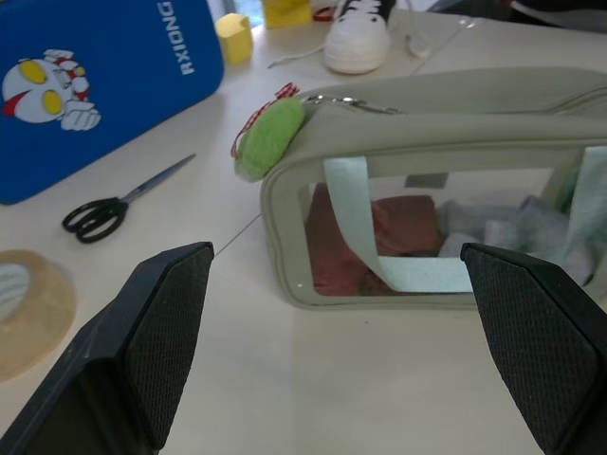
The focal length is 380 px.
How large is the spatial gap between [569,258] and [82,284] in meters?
0.39

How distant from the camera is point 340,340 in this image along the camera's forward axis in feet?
0.91

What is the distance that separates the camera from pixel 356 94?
239mm

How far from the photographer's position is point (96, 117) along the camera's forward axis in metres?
0.45

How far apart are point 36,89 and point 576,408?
1.625 feet

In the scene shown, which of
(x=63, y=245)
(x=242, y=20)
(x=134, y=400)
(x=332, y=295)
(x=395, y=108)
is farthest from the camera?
(x=242, y=20)

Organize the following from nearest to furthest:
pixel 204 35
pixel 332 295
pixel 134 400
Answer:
pixel 134 400 < pixel 332 295 < pixel 204 35

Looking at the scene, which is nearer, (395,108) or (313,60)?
(395,108)

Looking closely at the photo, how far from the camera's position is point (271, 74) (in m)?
0.59

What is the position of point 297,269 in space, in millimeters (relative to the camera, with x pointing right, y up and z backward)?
(-4, -30, -275)

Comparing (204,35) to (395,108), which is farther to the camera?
(204,35)

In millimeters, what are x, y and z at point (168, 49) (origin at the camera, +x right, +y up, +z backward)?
(-173, 231, -478)

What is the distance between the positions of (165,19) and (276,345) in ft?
1.38

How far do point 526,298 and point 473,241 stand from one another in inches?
8.31

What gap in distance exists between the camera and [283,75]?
584mm

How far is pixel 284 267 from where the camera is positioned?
27.4 cm

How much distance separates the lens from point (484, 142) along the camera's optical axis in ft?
0.67

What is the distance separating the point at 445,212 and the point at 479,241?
0.112 feet

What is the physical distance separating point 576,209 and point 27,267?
1.311 feet

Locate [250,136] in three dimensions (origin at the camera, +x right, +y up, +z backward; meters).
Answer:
(-0.029, 0.052, -0.211)

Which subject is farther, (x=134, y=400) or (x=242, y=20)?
(x=242, y=20)

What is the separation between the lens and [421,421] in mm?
234

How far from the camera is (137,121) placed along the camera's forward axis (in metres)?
0.49
